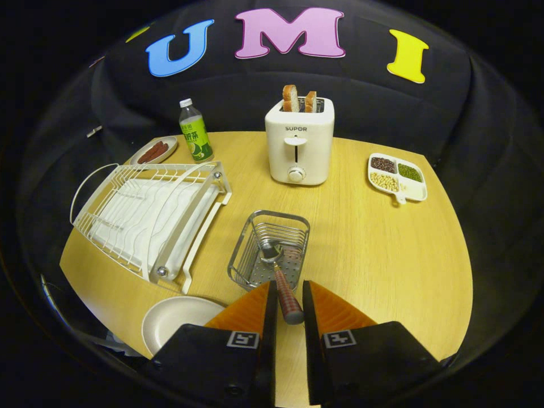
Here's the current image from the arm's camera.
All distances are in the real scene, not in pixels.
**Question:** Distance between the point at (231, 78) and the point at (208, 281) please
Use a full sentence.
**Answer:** A string stretched from the point at (231, 78) to the point at (208, 281) would measure 65.6 centimetres.

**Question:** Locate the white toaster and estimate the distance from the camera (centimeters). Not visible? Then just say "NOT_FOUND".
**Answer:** (298, 144), 27.9 centimetres

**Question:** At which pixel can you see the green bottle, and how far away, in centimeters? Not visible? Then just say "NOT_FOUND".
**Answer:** (195, 133), 39.2 centimetres

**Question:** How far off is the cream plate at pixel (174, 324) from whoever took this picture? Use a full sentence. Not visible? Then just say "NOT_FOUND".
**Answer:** The distance between the lens and the cream plate at pixel (174, 324) is 18.5 centimetres.

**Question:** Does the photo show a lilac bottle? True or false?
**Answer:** False.

